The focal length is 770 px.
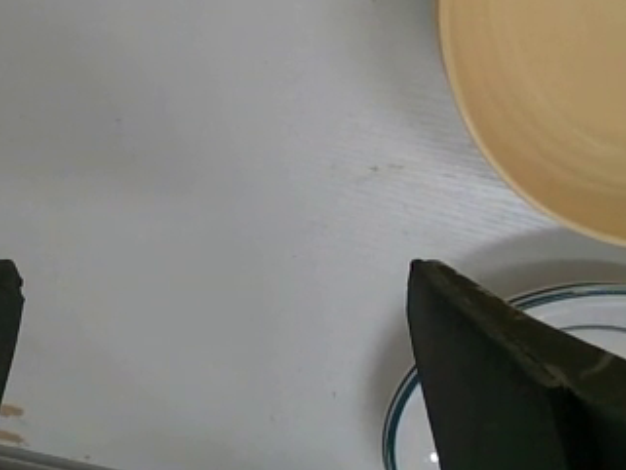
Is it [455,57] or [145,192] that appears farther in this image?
[145,192]

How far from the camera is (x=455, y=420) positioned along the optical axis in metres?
0.12

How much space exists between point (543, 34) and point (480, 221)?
0.09 m

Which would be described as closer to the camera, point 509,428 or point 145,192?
point 509,428

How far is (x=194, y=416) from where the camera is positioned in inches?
15.45

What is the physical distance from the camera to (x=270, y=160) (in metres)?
0.32

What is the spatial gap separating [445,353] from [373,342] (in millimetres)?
244

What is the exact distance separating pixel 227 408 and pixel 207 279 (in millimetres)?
79

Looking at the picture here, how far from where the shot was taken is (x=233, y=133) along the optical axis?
1.016ft

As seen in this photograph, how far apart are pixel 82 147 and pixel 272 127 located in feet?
0.26

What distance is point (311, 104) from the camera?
303 mm

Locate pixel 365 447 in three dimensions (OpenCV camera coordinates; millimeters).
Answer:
(26, 109, 403)

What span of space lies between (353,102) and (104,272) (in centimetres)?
13.9

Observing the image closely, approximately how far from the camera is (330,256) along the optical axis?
13.43 inches

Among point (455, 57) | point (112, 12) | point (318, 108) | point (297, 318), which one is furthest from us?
point (297, 318)

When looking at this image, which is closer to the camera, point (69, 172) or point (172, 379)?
point (69, 172)

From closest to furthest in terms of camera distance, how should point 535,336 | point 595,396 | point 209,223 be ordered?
point 595,396 < point 535,336 < point 209,223

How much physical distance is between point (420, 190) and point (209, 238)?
3.67 inches

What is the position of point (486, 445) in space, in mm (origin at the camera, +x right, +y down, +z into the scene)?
(23, 28, 105)

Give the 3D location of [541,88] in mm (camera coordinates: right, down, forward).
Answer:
(83, -54, 286)

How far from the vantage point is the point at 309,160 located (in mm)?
316

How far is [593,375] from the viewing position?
90 millimetres

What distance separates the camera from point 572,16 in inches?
10.82
